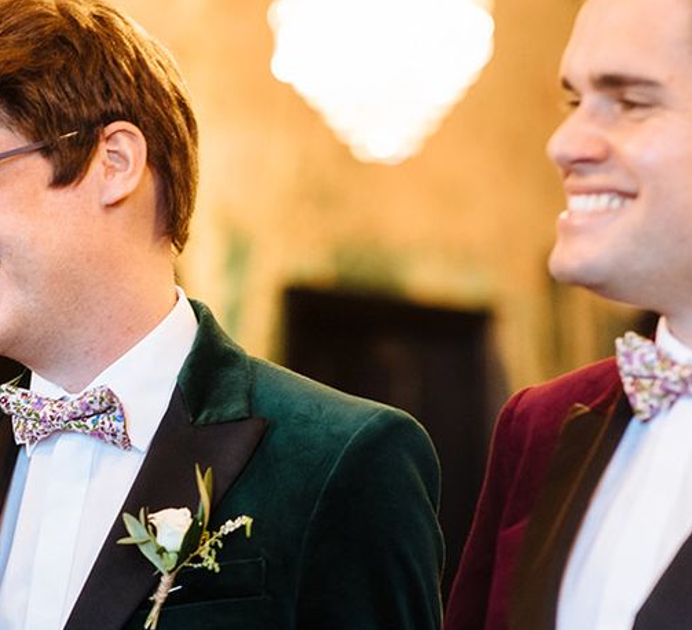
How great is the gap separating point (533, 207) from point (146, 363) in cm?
849

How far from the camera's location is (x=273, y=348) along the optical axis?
9265mm

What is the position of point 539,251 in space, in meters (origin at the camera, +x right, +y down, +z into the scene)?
(1.20, -0.39, 11.26)

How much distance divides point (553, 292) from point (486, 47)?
3.08 metres

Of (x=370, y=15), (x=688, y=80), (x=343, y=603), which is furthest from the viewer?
(x=370, y=15)

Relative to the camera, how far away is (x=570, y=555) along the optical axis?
2078 mm

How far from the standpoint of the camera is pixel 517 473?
2.25 m

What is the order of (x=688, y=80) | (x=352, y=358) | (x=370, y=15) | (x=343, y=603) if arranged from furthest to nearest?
(x=352, y=358)
(x=370, y=15)
(x=343, y=603)
(x=688, y=80)

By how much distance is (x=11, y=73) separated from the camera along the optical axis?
2826mm

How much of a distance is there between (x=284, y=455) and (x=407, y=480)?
19 cm

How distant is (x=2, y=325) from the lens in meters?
2.75

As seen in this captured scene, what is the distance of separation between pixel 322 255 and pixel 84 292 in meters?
6.82

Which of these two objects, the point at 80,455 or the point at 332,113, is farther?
the point at 332,113

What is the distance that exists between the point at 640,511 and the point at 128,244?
1.13 m

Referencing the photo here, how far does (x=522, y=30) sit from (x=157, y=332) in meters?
8.70

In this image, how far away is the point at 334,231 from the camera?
973 centimetres

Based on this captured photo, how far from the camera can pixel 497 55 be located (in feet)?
36.1

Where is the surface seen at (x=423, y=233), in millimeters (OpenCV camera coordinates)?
(438, -465, 10338)

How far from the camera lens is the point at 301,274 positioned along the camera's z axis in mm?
9469

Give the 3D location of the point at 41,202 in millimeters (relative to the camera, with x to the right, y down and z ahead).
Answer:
(-474, -175, 2812)

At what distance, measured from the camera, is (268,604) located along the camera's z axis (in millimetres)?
2592

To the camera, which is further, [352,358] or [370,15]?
[352,358]

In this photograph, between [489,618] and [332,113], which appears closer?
[489,618]
